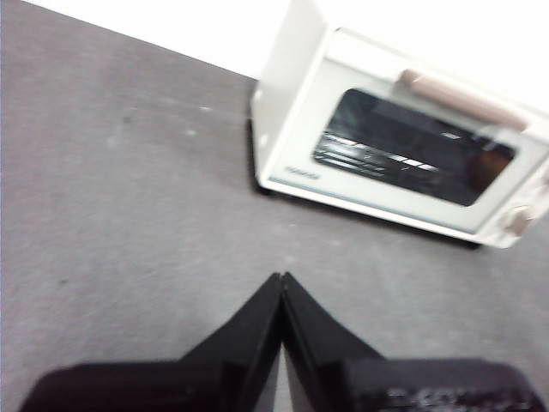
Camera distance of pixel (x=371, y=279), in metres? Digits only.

0.417

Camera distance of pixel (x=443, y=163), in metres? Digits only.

0.430

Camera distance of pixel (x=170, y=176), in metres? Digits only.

0.417

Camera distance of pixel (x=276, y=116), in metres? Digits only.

0.419

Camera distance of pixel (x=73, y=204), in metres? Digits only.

0.335

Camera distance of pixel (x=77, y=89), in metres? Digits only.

0.472

